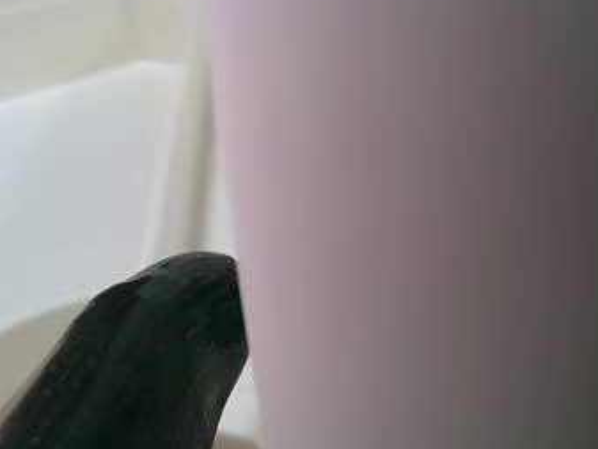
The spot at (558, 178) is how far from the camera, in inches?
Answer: Around 1.7 inches.
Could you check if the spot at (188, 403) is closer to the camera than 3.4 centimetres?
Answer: No.
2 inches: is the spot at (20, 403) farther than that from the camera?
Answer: Yes.
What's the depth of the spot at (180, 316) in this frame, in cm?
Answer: Around 7.5 centimetres.
